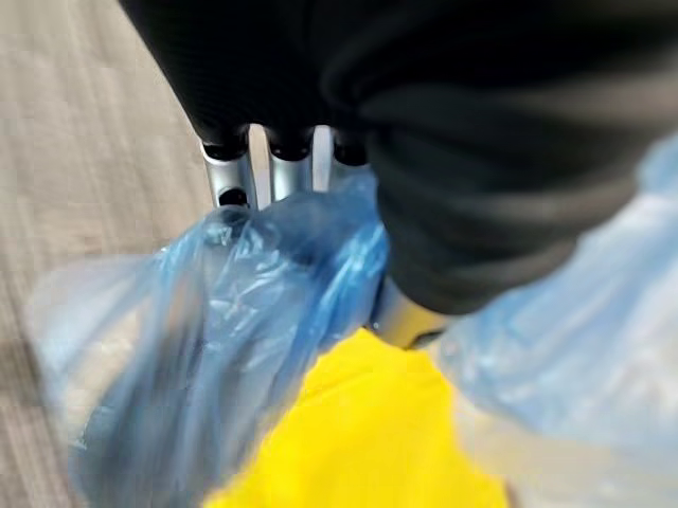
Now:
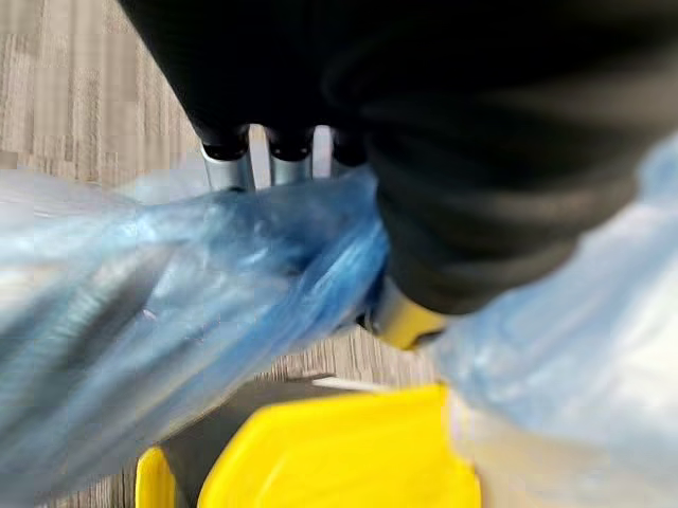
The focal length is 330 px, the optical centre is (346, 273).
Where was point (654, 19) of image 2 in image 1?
on the gripper
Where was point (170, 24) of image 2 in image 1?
on the gripper
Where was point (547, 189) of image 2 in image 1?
on the gripper
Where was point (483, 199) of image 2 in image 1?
on the gripper
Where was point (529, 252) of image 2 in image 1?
on the gripper
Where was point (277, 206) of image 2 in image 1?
moved
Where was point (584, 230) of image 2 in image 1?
on the gripper
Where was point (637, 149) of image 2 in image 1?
on the gripper
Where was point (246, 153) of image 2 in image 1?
on the gripper
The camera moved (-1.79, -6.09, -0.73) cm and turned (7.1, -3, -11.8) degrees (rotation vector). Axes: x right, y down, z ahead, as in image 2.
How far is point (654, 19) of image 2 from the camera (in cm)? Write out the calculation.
Match in image 1: it moves with the camera, so can't triangulate
Depth ≈ 3.8 cm
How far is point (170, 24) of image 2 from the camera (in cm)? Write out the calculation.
Match in image 1: it moves with the camera, so can't triangulate
Depth ≈ 7.0 cm
